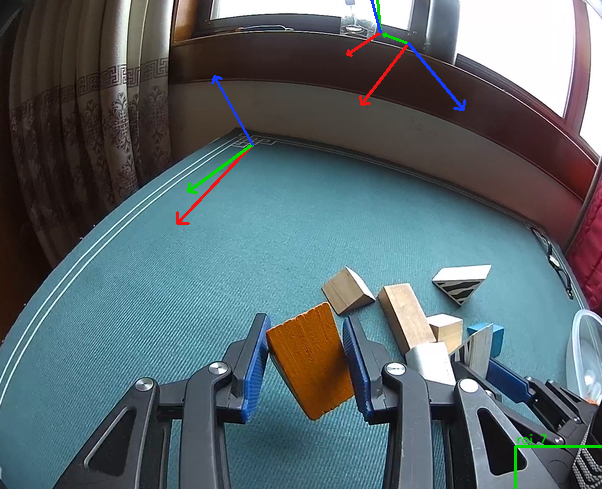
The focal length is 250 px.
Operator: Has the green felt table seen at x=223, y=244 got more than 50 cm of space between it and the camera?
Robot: No
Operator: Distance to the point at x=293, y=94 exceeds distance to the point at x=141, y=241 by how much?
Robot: It's 20.8 cm farther away.
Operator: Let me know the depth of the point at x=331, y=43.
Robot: The depth is 35.0 cm.
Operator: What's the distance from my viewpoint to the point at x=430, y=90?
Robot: Somewhere near 35.1 cm.
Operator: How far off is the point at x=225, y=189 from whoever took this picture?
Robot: Maybe 30.8 cm.
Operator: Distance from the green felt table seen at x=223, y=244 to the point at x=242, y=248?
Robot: Approximately 2.0 cm.
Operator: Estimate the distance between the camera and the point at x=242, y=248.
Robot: That's 23.3 cm.
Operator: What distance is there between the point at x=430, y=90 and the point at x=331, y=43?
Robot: Close to 20.0 cm.
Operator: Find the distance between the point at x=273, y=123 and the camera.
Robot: Roughly 47.7 cm from the viewpoint.
